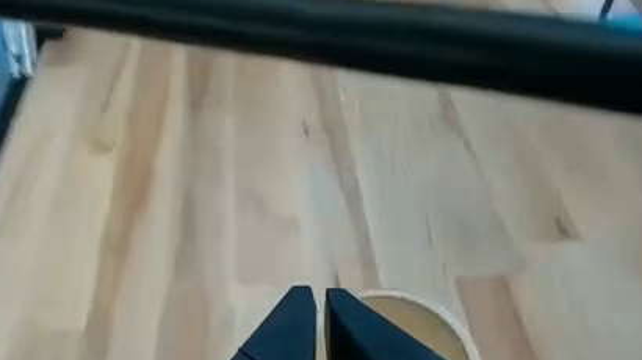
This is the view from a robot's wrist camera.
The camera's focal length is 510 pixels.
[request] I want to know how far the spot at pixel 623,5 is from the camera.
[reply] Looking through the camera, the spot at pixel 623,5 is about 20.3 in away.
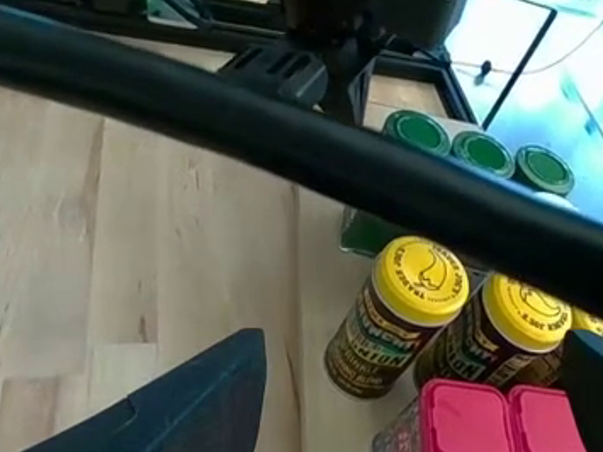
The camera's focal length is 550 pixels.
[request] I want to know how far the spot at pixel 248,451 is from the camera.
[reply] Looking through the camera, the spot at pixel 248,451 is about 3.8 in away.
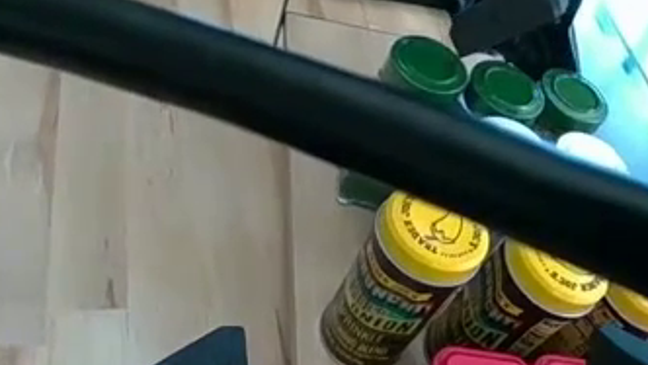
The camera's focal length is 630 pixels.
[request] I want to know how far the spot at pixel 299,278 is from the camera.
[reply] Looking through the camera, the spot at pixel 299,278 is about 14.4 in away.
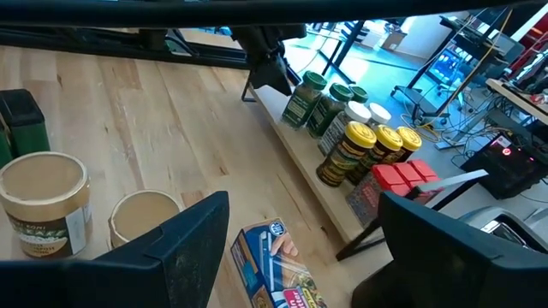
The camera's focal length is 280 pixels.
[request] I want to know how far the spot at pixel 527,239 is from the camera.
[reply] Looking through the camera, the spot at pixel 527,239 is about 14.6 in away.
